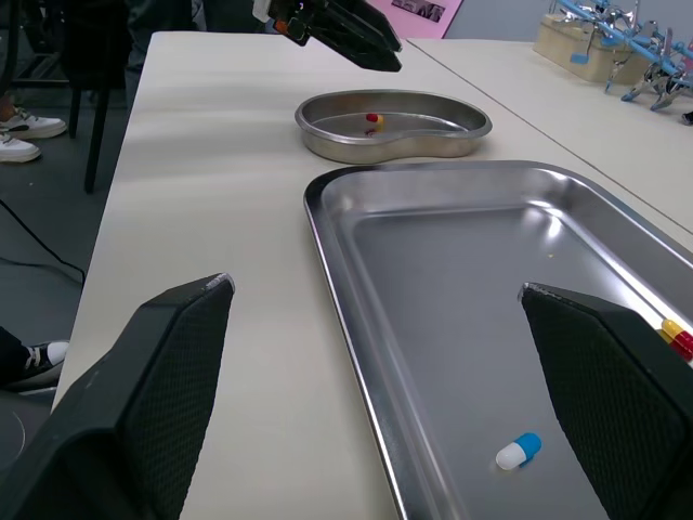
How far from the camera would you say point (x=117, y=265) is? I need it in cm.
23.1 centimetres
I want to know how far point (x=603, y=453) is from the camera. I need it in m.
0.071 metres
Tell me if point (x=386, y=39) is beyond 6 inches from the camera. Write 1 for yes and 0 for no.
1
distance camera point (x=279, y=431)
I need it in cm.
16.4 centimetres
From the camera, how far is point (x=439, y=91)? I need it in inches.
20.1 inches
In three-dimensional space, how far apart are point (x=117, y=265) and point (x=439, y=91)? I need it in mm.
424 millimetres
